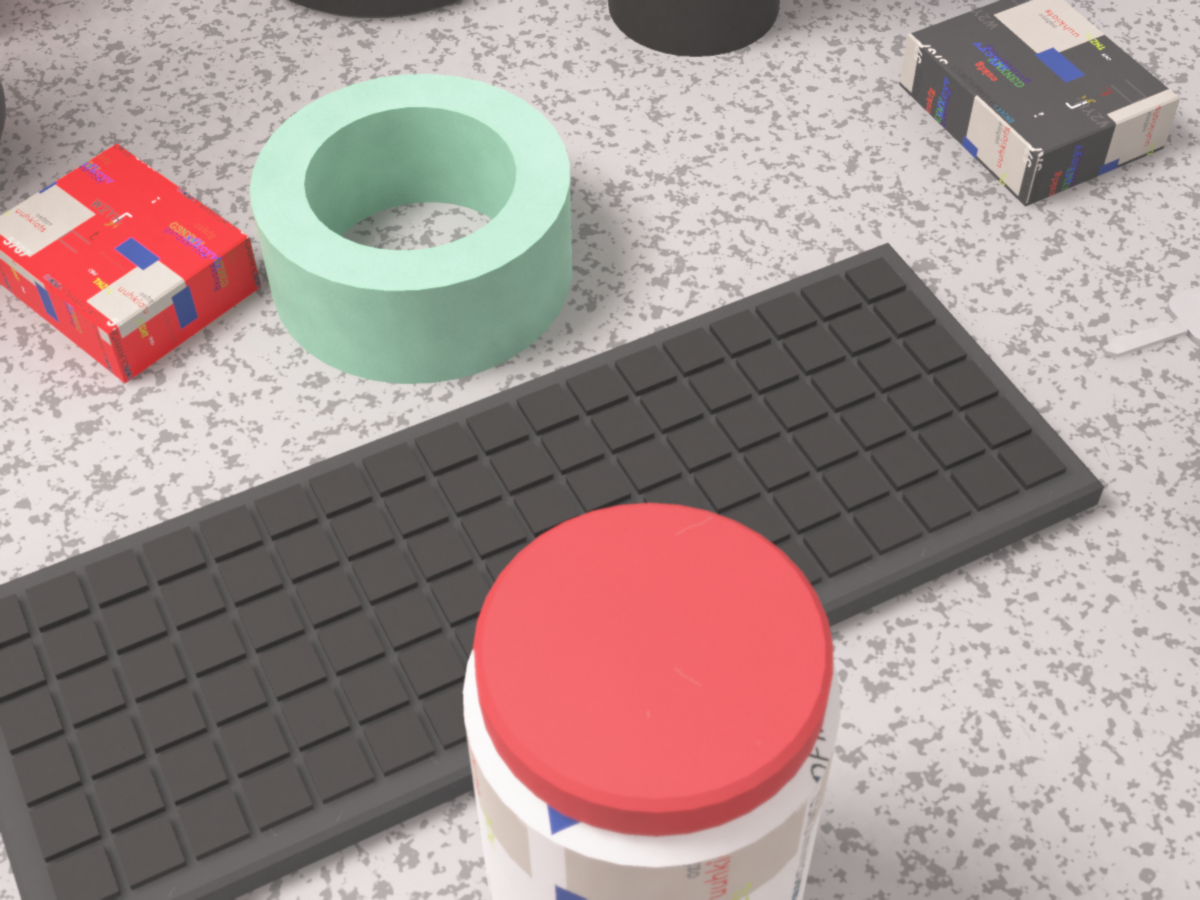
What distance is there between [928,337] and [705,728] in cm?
28.2

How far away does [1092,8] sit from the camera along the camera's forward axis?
73.1 cm

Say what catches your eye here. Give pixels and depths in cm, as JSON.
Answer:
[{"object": "keyboard", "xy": [380, 559], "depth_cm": 52.8}]

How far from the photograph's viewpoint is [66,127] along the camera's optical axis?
0.686m

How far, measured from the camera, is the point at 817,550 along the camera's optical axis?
0.529 metres

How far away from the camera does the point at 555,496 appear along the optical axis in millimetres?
544

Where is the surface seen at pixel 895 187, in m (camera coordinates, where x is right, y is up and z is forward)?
(0.117, 0.104, 0.660)

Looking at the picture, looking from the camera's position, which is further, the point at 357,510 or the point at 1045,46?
the point at 1045,46

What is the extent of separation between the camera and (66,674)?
50.5 cm

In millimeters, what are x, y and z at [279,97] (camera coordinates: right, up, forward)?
(-135, 148, 697)

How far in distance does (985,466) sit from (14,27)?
465 millimetres

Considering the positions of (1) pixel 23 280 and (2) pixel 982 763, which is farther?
(1) pixel 23 280

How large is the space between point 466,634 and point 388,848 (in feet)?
0.224

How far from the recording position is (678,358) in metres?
0.581

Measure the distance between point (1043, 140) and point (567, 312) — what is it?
19.5 cm

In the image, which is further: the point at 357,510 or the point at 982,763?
the point at 357,510

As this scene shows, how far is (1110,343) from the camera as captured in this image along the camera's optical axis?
1.979ft

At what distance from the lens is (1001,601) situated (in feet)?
1.762
